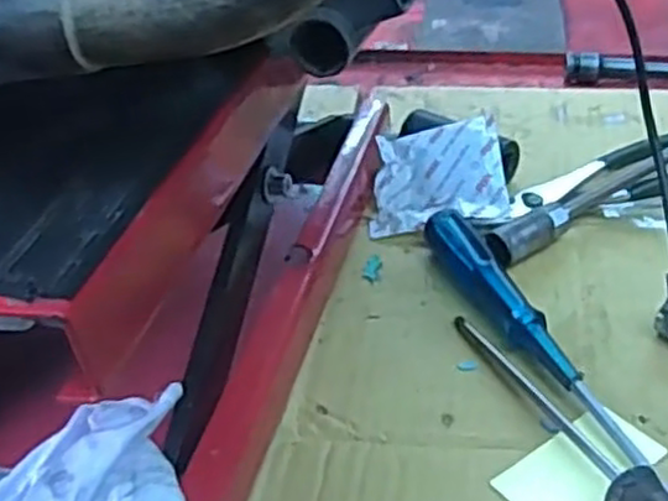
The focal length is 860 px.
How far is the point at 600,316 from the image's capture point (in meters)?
0.455

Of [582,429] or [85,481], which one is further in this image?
[582,429]

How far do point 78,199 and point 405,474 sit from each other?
0.191 m

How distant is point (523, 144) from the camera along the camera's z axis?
1.980 ft

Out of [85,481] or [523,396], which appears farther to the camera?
[523,396]

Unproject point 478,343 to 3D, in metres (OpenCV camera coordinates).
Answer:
(0.076, 0.049, 0.446)

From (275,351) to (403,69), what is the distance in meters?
0.364

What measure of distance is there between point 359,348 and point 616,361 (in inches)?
5.32

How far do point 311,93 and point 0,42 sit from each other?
0.429m

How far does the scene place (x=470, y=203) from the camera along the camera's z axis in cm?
52.8

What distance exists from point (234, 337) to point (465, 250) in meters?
0.139

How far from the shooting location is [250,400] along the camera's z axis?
0.416m

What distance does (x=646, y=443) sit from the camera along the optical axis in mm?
379

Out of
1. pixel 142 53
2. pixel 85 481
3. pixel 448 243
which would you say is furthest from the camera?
pixel 448 243

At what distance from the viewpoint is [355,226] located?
54.4cm

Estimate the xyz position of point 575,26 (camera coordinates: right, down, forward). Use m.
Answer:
(0.604, -0.557, 2.109)

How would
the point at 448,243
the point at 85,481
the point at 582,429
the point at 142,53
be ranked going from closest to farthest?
the point at 142,53, the point at 85,481, the point at 582,429, the point at 448,243

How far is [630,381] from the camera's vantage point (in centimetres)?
41.5

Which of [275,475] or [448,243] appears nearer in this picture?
[275,475]

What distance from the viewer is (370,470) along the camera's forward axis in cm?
39.4

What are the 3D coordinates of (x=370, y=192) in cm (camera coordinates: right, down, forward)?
(2.5, -3.7, 56.0)

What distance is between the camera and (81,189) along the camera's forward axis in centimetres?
29.8

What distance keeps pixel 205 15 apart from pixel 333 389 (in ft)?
0.750
